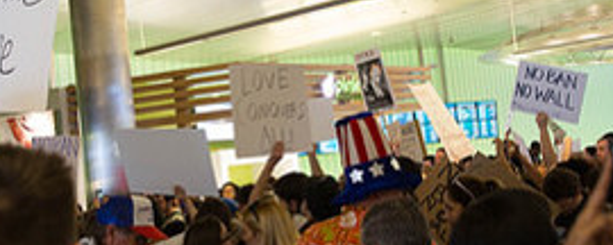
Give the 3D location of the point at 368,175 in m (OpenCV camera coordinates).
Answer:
(0.25, 0.21, 4.08)

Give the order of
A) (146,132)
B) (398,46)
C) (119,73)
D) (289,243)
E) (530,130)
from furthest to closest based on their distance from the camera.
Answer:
(530,130) > (398,46) > (119,73) > (146,132) > (289,243)

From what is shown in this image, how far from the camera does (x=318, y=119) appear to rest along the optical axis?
10124mm

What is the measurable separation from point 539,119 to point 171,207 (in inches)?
156

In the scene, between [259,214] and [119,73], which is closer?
[259,214]

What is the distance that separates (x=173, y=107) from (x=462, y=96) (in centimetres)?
1309

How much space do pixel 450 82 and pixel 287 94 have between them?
2047cm

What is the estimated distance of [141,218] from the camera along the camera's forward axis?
5054mm

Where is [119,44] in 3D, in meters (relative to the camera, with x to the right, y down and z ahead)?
(-2.34, -0.98, 12.70)

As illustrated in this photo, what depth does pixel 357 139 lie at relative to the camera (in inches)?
172

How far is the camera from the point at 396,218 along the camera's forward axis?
3027 mm

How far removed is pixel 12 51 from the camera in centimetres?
342

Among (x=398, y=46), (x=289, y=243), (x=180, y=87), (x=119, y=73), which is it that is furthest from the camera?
(x=398, y=46)

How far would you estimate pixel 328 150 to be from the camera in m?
23.4

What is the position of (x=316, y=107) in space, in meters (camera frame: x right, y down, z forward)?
(0.10, -0.14, 10.06)

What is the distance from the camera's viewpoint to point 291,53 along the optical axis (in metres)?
23.8

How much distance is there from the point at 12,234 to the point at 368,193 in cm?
273

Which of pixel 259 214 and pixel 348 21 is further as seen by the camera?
pixel 348 21

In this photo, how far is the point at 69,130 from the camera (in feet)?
46.6

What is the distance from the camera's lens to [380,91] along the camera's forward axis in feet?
25.9

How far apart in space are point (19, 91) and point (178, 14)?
13.5 meters

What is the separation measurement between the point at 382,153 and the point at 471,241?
6.42 feet

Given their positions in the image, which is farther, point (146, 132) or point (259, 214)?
point (146, 132)
